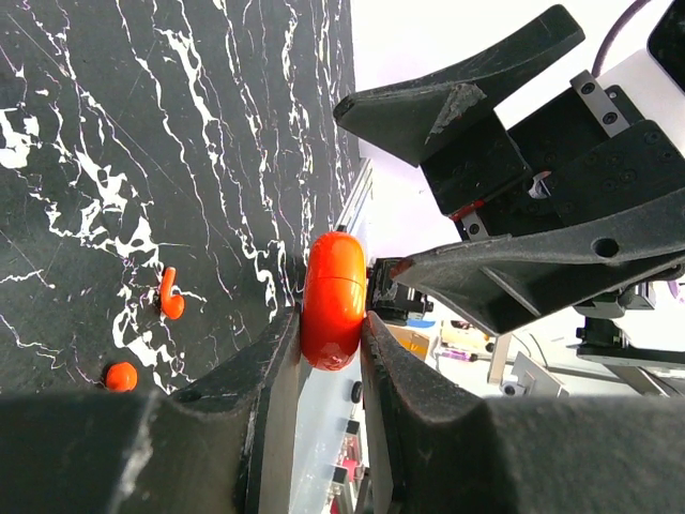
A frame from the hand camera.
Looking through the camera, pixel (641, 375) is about 70 centimeters away.
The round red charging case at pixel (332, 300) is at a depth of 13 centimeters.
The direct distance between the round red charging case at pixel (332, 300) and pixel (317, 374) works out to 53 centimeters.
